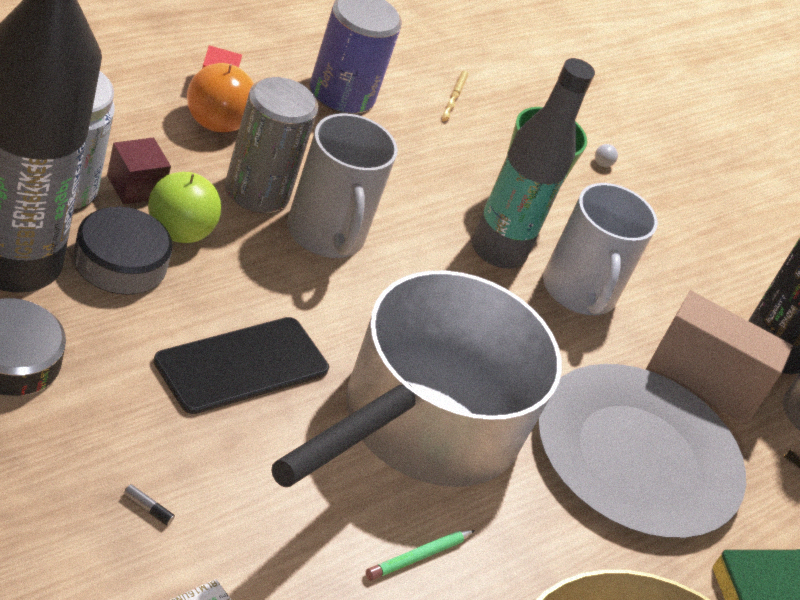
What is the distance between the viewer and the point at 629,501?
140.4cm

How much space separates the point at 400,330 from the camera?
1448 millimetres

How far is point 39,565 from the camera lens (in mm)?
1198

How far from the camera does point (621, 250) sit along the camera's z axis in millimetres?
1513

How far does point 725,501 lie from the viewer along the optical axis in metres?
1.428

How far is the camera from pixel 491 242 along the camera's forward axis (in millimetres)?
1571

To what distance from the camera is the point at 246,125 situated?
58.48 inches

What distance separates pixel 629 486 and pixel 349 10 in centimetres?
57.1

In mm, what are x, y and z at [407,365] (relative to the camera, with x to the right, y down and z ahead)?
(7, 60, 1449)

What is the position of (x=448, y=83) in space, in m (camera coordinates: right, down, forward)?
(0.054, -0.243, 1.784)

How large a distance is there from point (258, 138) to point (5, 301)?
0.961ft

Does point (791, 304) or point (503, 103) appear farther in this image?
point (503, 103)

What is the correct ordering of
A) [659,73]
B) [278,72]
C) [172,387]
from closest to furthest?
[172,387] < [278,72] < [659,73]

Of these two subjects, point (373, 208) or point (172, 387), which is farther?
point (373, 208)

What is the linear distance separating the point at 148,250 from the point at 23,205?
139 mm

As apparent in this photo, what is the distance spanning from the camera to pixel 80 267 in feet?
4.628

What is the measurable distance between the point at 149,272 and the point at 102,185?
0.148 m
